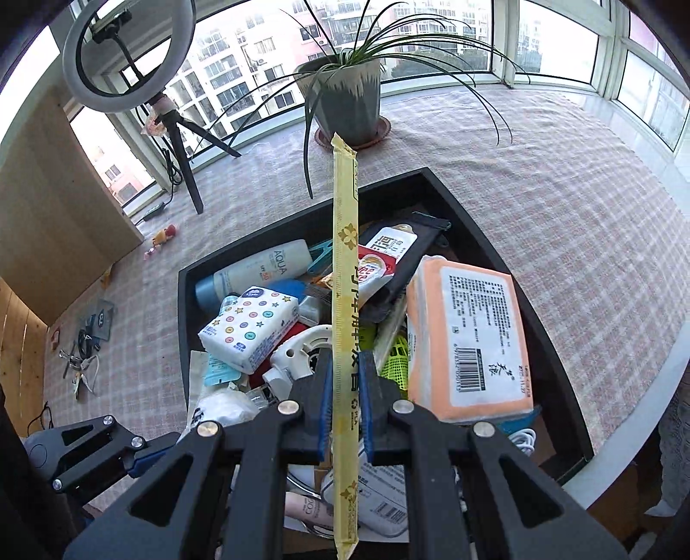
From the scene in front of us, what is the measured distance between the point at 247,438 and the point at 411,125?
0.49 m

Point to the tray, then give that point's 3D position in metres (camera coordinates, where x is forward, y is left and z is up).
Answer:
(556, 366), at (0.154, -0.167, -0.063)

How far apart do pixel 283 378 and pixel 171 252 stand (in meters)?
0.33

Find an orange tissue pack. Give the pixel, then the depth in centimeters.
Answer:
[466,336], 14.8 centimeters

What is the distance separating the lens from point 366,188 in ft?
0.89

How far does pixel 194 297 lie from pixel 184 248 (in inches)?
5.56

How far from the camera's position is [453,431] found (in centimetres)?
6.7

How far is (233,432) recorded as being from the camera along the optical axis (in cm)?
6.5

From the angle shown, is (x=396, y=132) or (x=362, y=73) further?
(x=396, y=132)

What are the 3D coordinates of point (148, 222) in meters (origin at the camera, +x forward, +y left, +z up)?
(0.427, 0.409, 0.134)

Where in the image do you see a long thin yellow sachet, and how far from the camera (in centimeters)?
[345,267], 12.1 centimeters

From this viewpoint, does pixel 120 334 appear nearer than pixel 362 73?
No

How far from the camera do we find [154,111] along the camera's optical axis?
0.859ft

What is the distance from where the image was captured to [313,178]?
0.37 meters

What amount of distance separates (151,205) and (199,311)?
1.265 feet

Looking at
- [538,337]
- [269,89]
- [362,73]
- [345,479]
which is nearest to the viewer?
[345,479]

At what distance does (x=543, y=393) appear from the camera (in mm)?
167

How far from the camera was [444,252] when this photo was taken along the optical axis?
0.27 m

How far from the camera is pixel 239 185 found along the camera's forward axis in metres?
0.40

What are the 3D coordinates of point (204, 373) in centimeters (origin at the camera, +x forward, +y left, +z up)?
(20.5, 12.6, -7.8)
